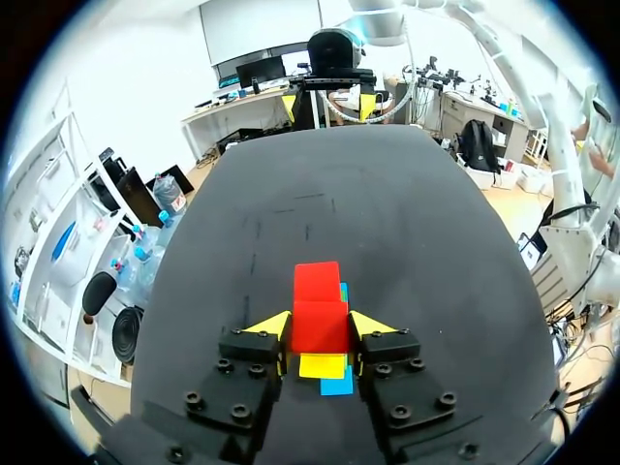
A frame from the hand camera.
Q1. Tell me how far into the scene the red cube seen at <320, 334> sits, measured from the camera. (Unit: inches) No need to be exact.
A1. That's 4 inches.

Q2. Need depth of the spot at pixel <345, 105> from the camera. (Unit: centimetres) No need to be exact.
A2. Approximately 182 centimetres.

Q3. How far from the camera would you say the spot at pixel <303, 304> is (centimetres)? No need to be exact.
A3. It's roughly 11 centimetres from the lens.

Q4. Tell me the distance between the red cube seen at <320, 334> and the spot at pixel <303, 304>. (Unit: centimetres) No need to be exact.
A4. Roughly 2 centimetres in a straight line.

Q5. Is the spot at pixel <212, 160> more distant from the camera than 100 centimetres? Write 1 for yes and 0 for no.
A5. 1

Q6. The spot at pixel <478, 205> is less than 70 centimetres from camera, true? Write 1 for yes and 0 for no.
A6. 1

